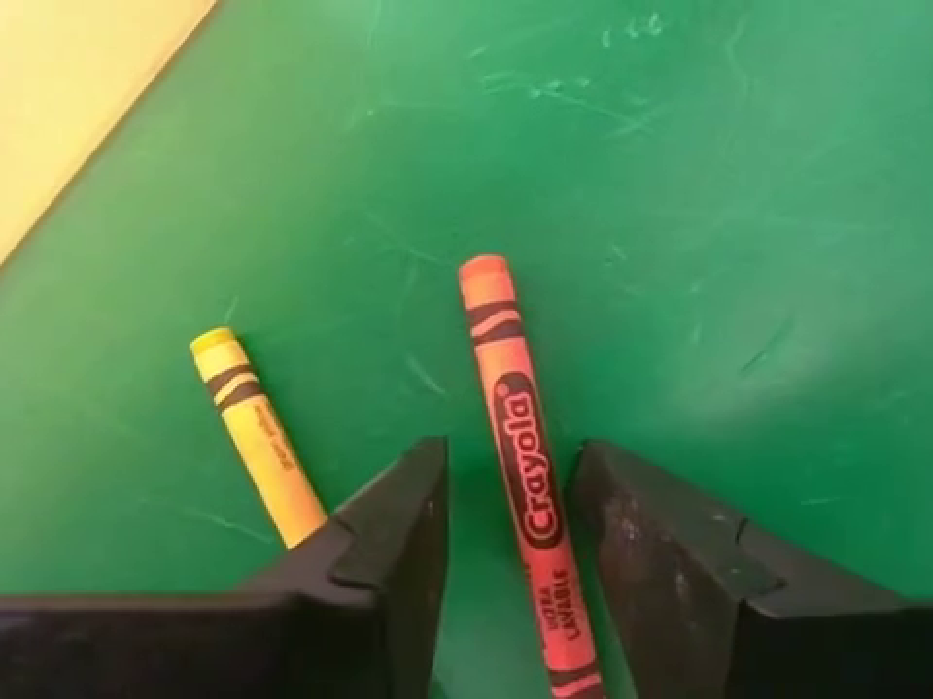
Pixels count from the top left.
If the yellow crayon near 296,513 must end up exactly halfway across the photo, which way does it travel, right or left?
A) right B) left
A

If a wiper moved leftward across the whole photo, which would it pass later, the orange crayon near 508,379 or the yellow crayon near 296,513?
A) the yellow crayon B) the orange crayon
A

